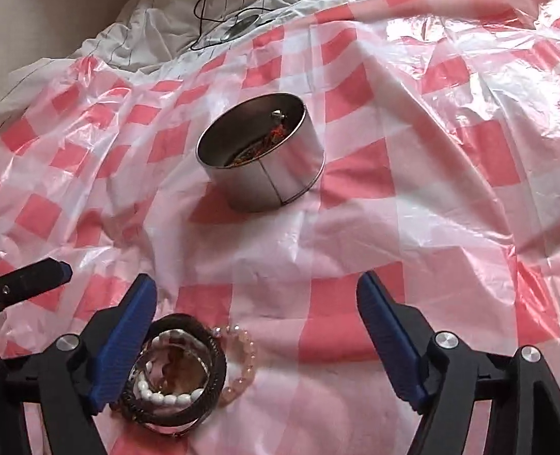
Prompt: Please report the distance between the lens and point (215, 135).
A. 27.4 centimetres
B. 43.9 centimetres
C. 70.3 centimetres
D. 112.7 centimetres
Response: A

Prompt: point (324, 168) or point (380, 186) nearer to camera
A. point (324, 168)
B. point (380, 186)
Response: B

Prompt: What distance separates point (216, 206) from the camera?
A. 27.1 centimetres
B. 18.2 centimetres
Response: A

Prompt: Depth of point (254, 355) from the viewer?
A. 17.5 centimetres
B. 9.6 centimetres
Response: A

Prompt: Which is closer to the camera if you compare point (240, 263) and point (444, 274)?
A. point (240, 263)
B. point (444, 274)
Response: B

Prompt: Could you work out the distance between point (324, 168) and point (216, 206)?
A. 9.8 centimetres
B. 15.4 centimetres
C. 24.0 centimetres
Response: A

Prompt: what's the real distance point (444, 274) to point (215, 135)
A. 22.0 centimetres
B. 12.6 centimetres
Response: A

